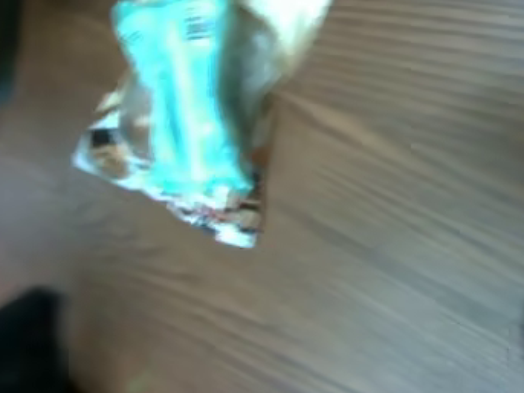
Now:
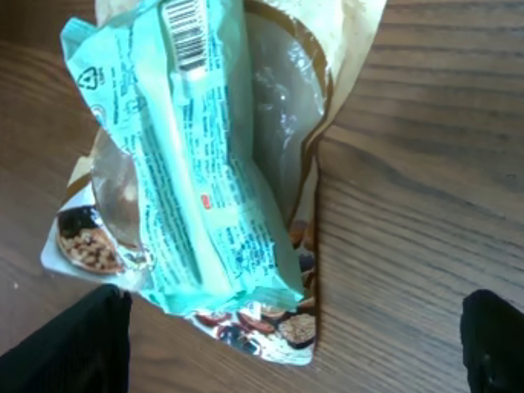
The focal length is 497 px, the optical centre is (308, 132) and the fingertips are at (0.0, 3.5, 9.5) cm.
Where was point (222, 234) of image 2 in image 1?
[206, 141]
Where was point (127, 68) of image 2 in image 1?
[158, 34]
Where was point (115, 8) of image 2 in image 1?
out of view
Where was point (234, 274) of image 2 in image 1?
[209, 167]
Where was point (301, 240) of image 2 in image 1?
[254, 159]
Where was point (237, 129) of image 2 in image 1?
[221, 81]
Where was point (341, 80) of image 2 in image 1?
[291, 59]
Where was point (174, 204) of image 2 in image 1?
[176, 121]
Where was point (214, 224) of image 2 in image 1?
[201, 134]
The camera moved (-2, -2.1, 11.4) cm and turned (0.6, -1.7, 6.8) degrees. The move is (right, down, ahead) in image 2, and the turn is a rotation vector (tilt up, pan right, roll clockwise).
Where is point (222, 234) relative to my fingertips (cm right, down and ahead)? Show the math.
Match in image 1: (206, 141)
Lens distortion: small
Without the rotation = (206, 141) rotated by (-0.6, 1.7, -6.8) degrees = (223, 157)
Shift in y = 157 − 234 = -77 px
Pixels from centre = 157 − 132 = 25 px
Depth = (focal length × move down − pixels from centre × move ahead) / shift = (497 × (-2.1) − 25 × 11.4) / (-77) = (-1043.7 − 285) / (-77) = -1328.7 / (-77) = 17.3 cm
Right of the camera = (x − centre x) × depth / focal length = (222 − 308) × 17.3 / 497 = -3.0 cm
Down from the camera = (y − centre y) × depth / focal length = (234 − 132) × 17.3 / 497 = 3.6 cm
From the fingertips = (right, down, depth) − fingertips = (-3.0, 3.6, 17.3) − (0.0, 3.5, 9.5) = (-3.0, 0.1, 7.8) cm
Would closing now pinch that exact spot? no
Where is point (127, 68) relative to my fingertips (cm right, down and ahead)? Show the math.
Match in image 1: (158, 34)
Lens distortion: small
Without the rotation = (158, 34) rotated by (-0.6, 1.7, -6.8) degrees = (164, 58)
Shift in x = 164 − 127 = 37 px
Pixels from centre = 164 − 308 = -144 px
Depth = (focal length × move right − pixels from centre × move ahead) / shift = (497 × (-2) − (-144) × 11.4) / 37 = (-994 − (-1641.6)) / 37 = 647.6 / 37 = 17.5 cm
Right of the camera = (x − centre x) × depth / focal length = (127 − 308) × 17.5 / 497 = -6.4 cm
Down from the camera = (y − centre y) × depth / focal length = (68 − 132) × 17.5 / 497 = -2.3 cm
From the fingertips = (right, down, depth) − fingertips = (-6.4, -2.3, 17.5) − (0.0, 3.5, 9.5) = (-6.4, -5.8, 8.0) cm
Would closing now pinch that exact spot? no
